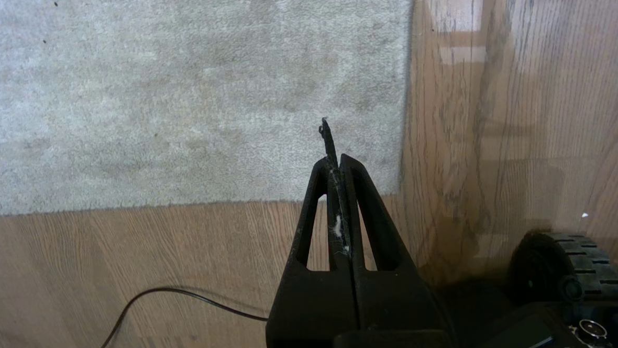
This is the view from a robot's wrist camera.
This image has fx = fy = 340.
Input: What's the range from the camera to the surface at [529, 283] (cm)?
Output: That's 49.1 cm.
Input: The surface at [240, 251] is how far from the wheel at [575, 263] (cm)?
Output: Roughly 46.1 cm in a straight line.
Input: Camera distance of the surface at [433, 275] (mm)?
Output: Close to 556 mm.
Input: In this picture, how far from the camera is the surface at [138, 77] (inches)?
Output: The surface at [138, 77] sits about 17.0 in away.
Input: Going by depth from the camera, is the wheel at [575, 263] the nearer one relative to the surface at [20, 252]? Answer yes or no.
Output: Yes
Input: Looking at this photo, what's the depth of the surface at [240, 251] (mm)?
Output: The depth is 541 mm.
